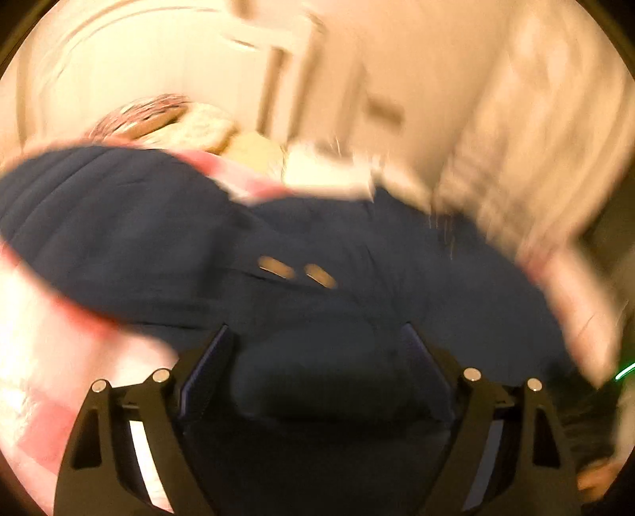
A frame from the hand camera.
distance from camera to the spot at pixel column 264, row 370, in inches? 4.8 in
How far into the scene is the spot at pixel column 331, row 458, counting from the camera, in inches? 3.7 in
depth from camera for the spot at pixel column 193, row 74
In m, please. 0.631 m
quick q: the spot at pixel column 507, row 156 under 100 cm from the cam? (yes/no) yes
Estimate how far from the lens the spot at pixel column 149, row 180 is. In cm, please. 15.1 cm
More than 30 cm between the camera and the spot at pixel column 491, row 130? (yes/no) yes
